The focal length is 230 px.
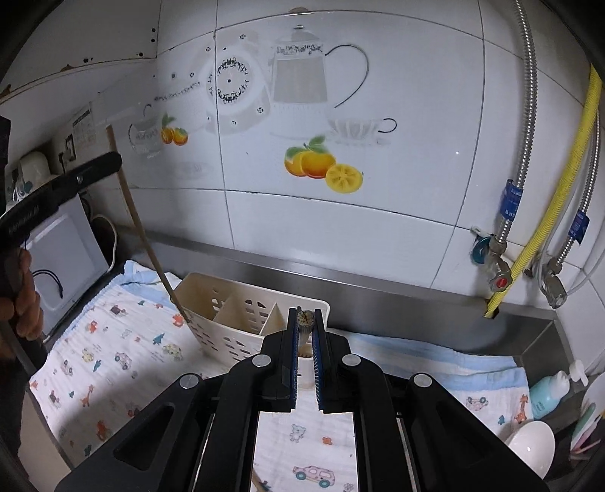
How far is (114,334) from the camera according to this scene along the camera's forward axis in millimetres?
348

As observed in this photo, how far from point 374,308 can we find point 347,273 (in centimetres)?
7.0

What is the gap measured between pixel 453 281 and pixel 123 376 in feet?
1.884

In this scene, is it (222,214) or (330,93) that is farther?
(222,214)

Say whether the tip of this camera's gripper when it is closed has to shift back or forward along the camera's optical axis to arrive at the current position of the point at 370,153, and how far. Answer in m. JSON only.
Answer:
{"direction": "forward", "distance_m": 0.111}

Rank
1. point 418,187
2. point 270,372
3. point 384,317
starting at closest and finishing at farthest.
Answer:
point 270,372 < point 418,187 < point 384,317

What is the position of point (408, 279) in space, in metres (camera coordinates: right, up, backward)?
(0.160, -0.032, -0.321)

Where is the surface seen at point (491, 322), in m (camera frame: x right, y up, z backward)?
(0.322, -0.110, -0.285)

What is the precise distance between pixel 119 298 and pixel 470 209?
69.3 centimetres

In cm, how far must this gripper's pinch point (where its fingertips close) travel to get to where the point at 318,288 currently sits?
22.4

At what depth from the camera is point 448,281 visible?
0.985 feet

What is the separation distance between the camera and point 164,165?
33.3cm

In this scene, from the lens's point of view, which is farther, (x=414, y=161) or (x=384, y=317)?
(x=384, y=317)

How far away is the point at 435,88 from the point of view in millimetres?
168

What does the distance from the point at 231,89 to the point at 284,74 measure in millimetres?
74

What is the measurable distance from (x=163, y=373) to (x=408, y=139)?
19.15 inches

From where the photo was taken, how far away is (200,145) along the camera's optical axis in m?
0.295

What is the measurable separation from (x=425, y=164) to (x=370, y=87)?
0.347 ft

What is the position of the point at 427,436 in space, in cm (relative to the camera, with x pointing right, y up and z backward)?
(3.0, -4.3, -3.7)

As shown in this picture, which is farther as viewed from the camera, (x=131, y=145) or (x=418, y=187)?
(x=131, y=145)

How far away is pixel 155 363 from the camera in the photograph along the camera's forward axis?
12.49 inches

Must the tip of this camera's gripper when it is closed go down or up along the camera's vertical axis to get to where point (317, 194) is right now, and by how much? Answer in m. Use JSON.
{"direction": "up", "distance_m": 0.117}

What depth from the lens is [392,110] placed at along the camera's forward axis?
0.202m

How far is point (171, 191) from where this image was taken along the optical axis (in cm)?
36.3

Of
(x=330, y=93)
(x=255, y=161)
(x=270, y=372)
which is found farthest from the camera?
(x=255, y=161)

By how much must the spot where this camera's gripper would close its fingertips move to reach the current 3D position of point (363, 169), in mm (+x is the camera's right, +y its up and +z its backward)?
(72, 140, -125)

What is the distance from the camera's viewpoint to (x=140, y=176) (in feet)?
1.201
